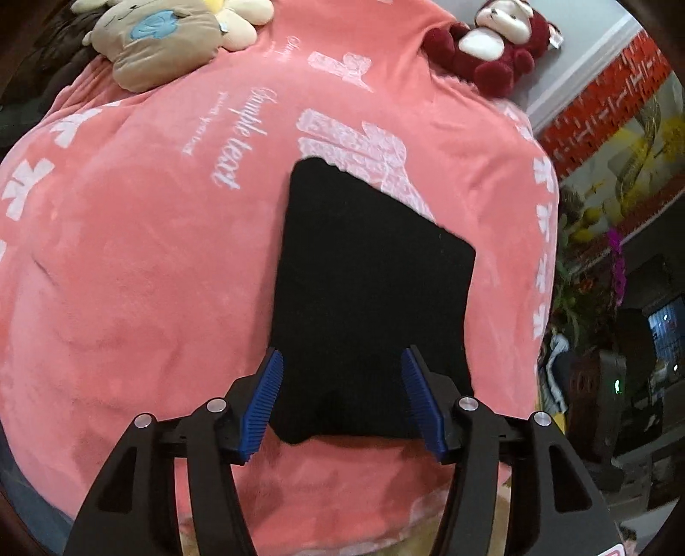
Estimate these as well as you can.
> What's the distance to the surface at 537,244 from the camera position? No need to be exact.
58cm
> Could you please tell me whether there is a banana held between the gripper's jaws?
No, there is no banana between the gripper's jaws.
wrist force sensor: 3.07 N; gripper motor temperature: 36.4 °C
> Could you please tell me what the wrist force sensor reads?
3.07 N
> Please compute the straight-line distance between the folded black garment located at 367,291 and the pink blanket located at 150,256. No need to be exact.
20cm
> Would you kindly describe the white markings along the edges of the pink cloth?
They are white bow shapes printed along the edges.
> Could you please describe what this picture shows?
A two-jawed gripper with blue pads reaches toward a folded black cloth lying on a pink printed blanket, with plush toys at the far edge.
